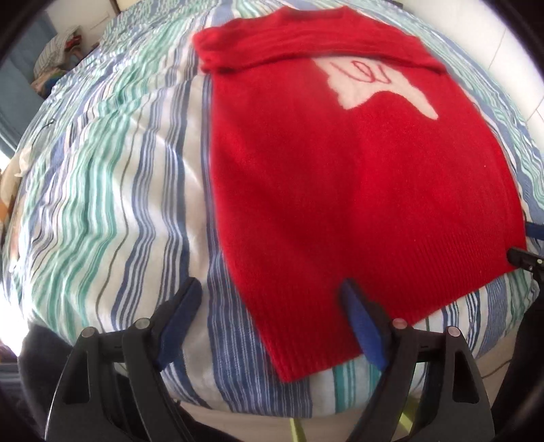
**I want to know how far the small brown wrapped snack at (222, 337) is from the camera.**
I can't tell, because I don't see any small brown wrapped snack.

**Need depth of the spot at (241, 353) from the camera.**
approximately 9.6 centimeters

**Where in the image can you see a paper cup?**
I don't see a paper cup.

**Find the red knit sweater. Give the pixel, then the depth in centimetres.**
(357, 190), 13.0 centimeters

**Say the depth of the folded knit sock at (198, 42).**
I don't see any folded knit sock in this image.

